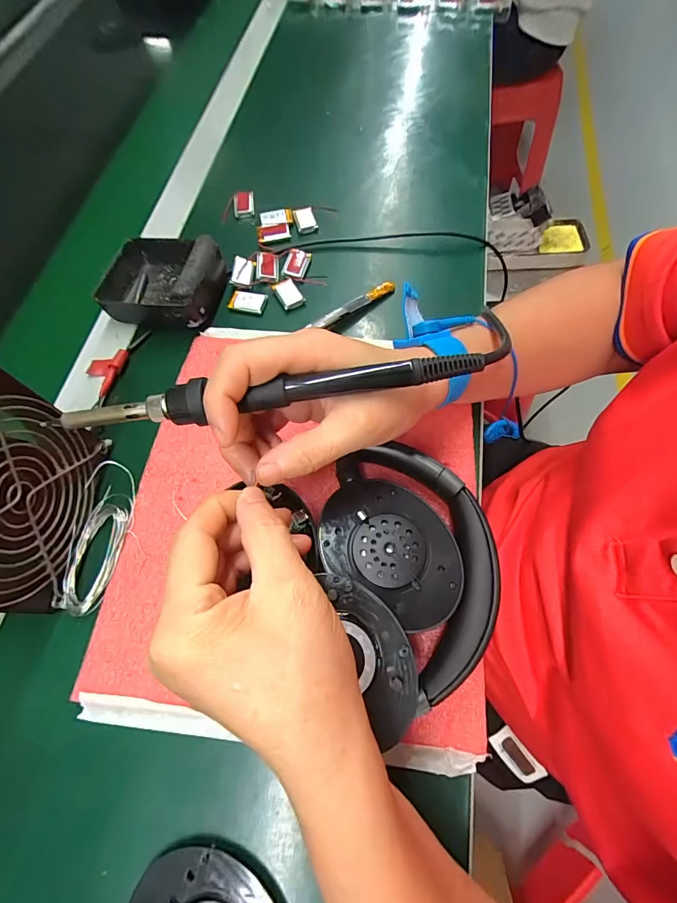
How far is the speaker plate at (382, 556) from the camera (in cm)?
22.8
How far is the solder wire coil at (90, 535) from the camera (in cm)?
26.4
